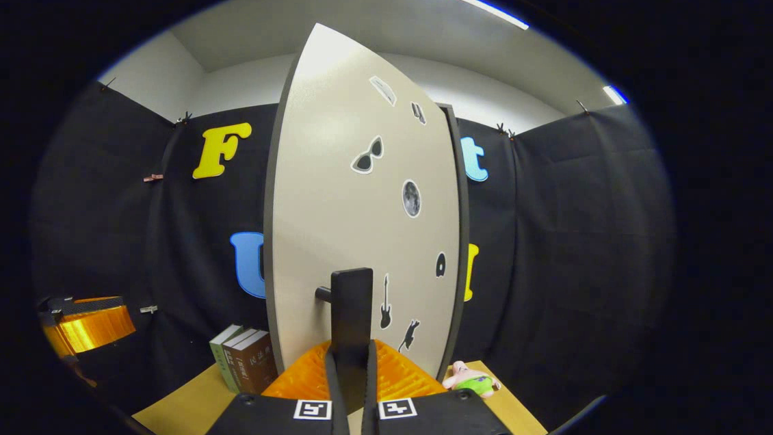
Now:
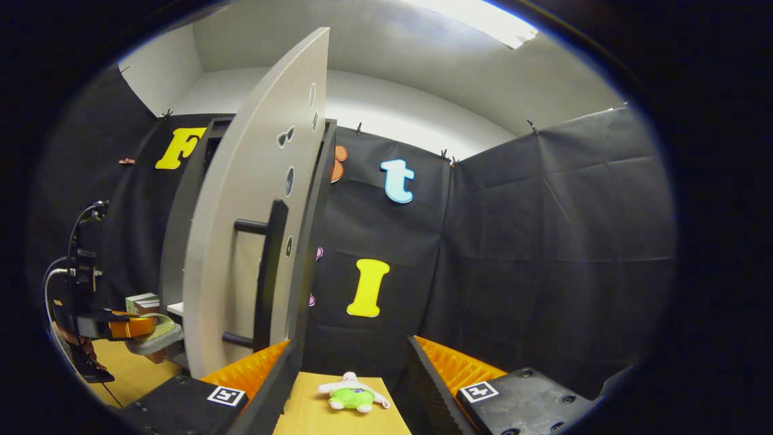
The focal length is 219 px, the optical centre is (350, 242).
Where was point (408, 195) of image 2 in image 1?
[483, 173]
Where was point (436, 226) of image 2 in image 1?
[509, 201]
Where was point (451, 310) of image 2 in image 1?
[536, 284]
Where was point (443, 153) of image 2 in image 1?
[500, 127]
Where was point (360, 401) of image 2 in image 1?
[484, 388]
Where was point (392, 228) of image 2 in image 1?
[476, 209]
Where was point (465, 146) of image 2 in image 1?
[514, 116]
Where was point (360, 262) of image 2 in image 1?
hidden
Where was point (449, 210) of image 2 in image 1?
[519, 184]
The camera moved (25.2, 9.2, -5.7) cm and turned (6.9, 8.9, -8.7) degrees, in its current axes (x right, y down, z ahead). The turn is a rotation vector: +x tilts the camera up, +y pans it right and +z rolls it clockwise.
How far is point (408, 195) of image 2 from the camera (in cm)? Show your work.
Match in image 1: (483, 173)
Lens distortion: too large to triangulate
Estimated depth ~ 106.2 cm
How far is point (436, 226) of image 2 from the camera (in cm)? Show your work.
Match in image 1: (509, 201)
Lens distortion: too large to triangulate
Estimated depth ~ 108.8 cm
